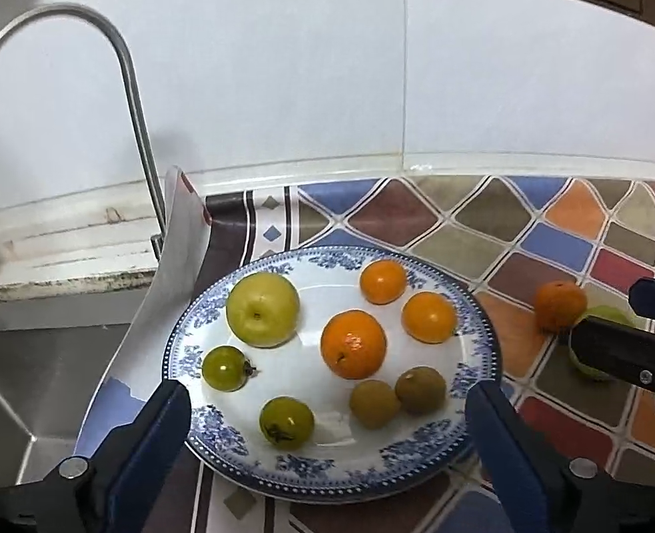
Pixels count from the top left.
the point at (390,444) camera depth (cm): 20.2
viewer distance to the point at (264,74) (cm): 34.0
the point at (582,90) distance from viewpoint (cm): 36.3
closer to viewer the point at (90,241) vs the point at (420,337): point at (420,337)
the point at (264,74)–the point at (194,235) distance (cm): 15.9
distance camera to the point at (194,235) (cm): 35.1
camera-to-point at (106,201) distance (cm): 38.3
est. distance the point at (390,444) to the point at (420,337) (cm): 8.1
